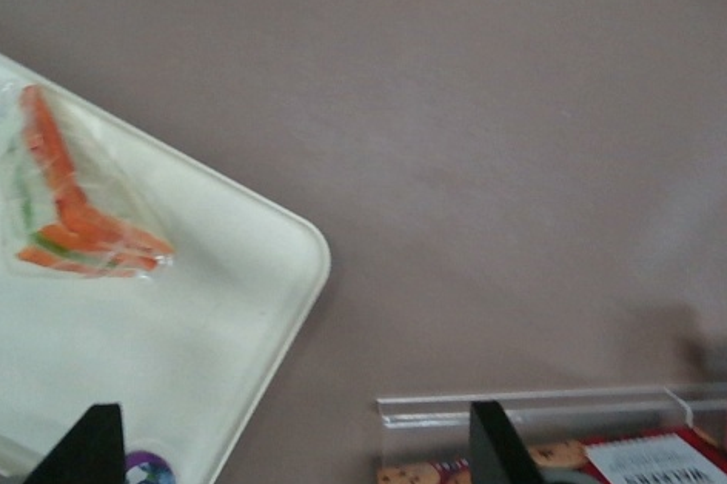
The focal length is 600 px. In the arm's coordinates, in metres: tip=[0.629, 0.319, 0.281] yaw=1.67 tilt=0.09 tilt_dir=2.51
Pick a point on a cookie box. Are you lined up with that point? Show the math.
Cookie box: pixel (610, 475)
Where the gripper would land: (305, 253)
Error right in the picture ≈ 0.195 m
Error up in the picture ≈ -0.142 m
Picture right, in the arm's axes = (cos(yaw), sin(yaw)) = (cos(1.67), sin(1.67)) = (-0.099, 0.995)
Picture up, in the arm's axes = (-sin(yaw), cos(yaw)) = (-0.995, -0.099)
Move = error right * picture right + error up * picture up = 0.195 * (-0.099, 0.995) + (-0.142) * (-0.995, -0.099) = (0.122, 0.208) m
Goal = tip + move = (0.629, 0.319) + (0.122, 0.208) = (0.751, 0.527) m
Distance to move = sqrt(0.122^2 + 0.208^2) = 0.241 m
Lined up (within 0.02 m)? 0.241 >= 0.02, so no
